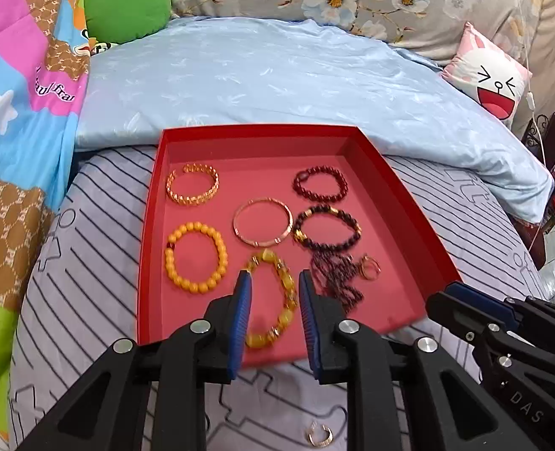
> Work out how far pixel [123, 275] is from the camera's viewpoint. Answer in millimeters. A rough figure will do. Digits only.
194
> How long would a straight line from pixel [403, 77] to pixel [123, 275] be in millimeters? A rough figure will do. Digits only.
798
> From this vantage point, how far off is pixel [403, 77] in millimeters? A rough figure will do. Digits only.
601
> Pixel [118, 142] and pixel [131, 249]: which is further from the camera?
pixel [118, 142]
